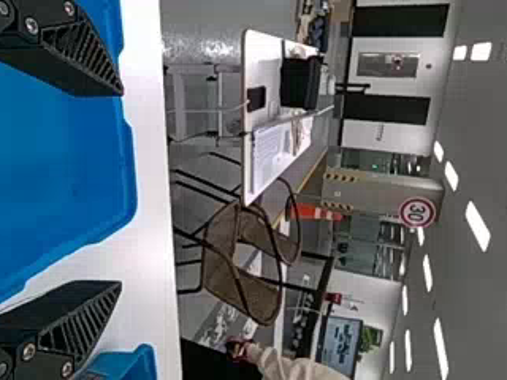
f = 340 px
[request] Tell me if the red-rimmed round sign would slide into a 0.8 ft opening without touching the sides. Answer yes or no.
[reply] no
